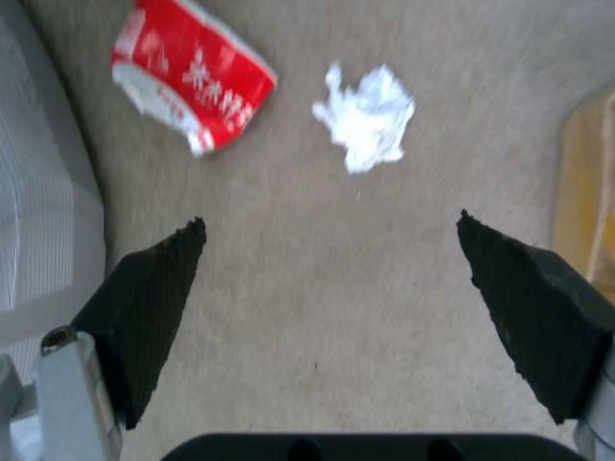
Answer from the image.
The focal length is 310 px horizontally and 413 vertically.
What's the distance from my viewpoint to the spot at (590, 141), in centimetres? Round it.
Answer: 27 cm
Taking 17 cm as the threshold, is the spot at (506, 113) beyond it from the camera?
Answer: Yes
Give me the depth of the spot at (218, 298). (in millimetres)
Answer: 376 mm
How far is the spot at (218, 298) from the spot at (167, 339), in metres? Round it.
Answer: 0.29 m
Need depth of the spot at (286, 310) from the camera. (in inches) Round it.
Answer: 14 in
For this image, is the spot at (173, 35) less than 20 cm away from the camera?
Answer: No
